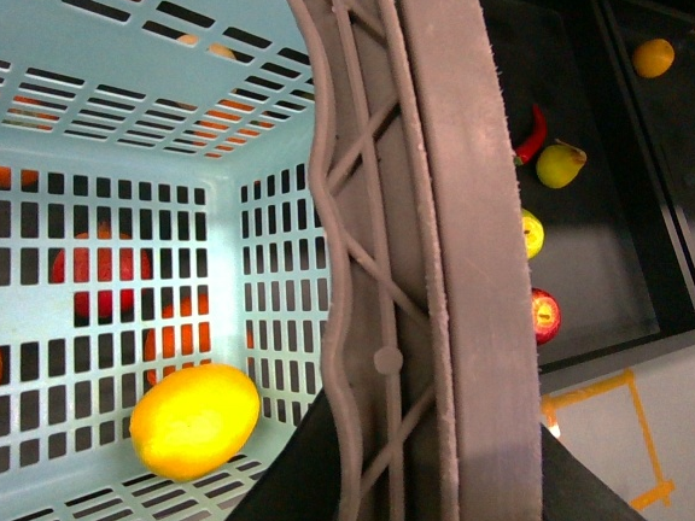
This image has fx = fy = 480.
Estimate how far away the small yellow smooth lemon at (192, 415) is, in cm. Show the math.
Actual span ≈ 6.2 cm
Opposite edges: (164, 380), (227, 459)
Span in the image = sqrt((227 - 164)^2 + (459 - 380)^2) = 101 px
Distance = focal length * actual span / span in the image = 480 * 6.2 / 101 = 29.5 cm
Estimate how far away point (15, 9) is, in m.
0.169
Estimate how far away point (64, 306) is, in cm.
28.7
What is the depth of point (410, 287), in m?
0.071
